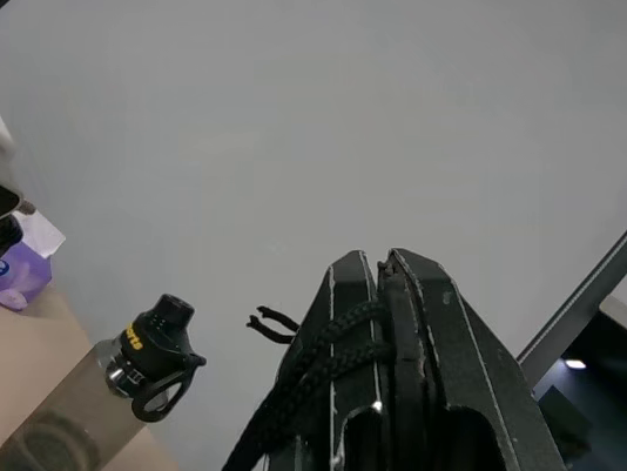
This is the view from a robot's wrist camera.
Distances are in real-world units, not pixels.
Point [155, 379] and point [17, 291] sit about 11.6 inches from each other.
Point [54, 422] and point [429, 408] sit about 14.6 inches from each other.
Point [612, 247] and point [435, 379] sit about 32.0 inches from each other.
The camera's distance to point [155, 379] is greater than its distance to point [429, 408] by 10.9 inches.
The z-distance from the camera to point [54, 422] is 13.7 inches.
